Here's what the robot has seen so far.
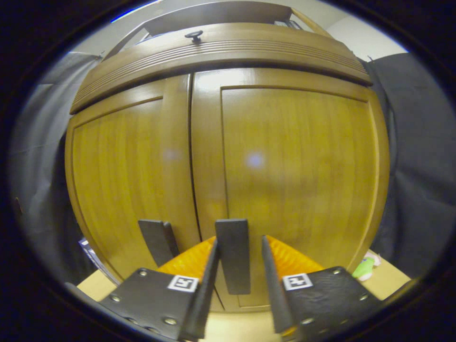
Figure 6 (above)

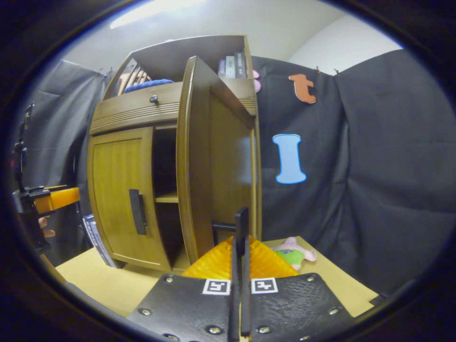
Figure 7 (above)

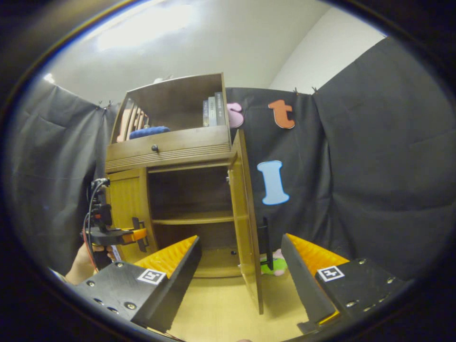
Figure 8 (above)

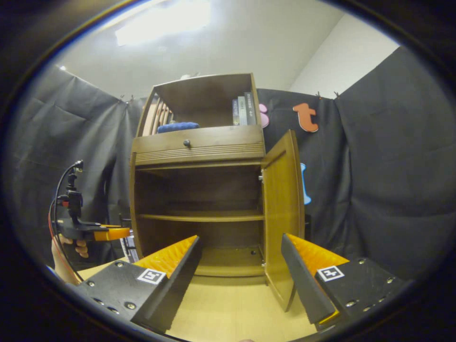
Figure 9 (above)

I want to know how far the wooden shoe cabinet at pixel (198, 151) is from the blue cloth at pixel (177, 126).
About 19.2 cm

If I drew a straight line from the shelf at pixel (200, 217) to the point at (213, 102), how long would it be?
About 84.8 cm

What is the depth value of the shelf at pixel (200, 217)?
About 60.1 cm

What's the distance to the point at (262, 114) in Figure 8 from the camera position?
About 108.1 cm

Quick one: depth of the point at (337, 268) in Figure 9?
About 5.9 cm

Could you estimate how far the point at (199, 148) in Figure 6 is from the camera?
About 15.7 cm

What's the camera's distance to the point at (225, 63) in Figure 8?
About 193.0 cm

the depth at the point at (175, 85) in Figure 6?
About 15.3 cm

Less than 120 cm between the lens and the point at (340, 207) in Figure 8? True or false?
True

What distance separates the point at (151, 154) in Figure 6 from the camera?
About 16.2 cm

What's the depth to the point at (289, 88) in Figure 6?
About 14.4 cm

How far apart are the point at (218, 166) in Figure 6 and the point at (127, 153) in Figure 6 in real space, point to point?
About 12.0 cm

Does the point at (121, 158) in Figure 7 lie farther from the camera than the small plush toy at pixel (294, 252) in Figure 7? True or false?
False

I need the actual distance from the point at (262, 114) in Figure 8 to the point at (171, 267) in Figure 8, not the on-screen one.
About 119.1 cm

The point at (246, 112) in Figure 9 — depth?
About 72.5 cm

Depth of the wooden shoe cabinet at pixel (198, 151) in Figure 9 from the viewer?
About 57.0 cm

